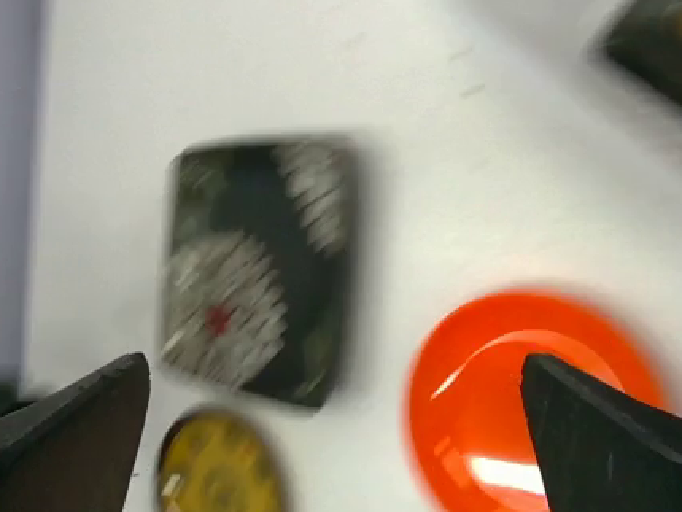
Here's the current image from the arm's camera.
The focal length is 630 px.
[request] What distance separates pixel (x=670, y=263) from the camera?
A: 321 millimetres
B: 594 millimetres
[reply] A
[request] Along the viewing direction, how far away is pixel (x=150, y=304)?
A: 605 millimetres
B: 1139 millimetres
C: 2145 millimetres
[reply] A
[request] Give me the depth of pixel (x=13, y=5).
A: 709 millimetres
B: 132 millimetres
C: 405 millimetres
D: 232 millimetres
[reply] A
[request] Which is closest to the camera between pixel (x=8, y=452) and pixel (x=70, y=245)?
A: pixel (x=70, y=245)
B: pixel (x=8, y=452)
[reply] B
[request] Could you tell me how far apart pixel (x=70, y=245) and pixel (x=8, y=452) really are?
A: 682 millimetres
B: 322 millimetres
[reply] A
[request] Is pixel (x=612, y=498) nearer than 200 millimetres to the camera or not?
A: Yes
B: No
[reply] A
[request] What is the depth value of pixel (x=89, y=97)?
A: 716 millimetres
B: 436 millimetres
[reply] A
